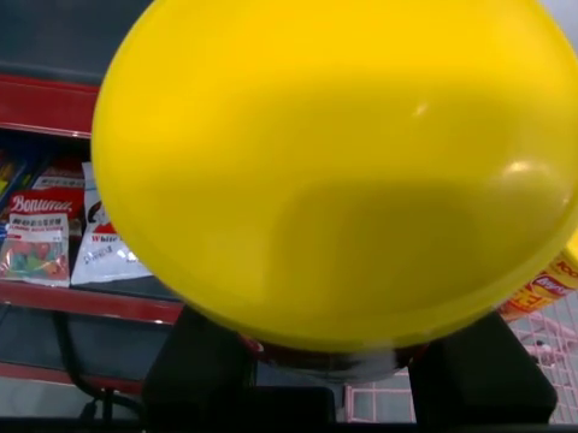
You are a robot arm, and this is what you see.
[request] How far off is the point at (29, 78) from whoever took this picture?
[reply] Close to 284mm.
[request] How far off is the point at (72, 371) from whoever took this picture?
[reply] Close to 945mm.
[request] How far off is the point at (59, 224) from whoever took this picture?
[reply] Close to 649mm.
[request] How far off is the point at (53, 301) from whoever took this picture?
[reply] Close to 648mm.
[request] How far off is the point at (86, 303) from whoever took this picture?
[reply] Close to 646mm.
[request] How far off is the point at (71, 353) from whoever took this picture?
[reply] Close to 963mm.
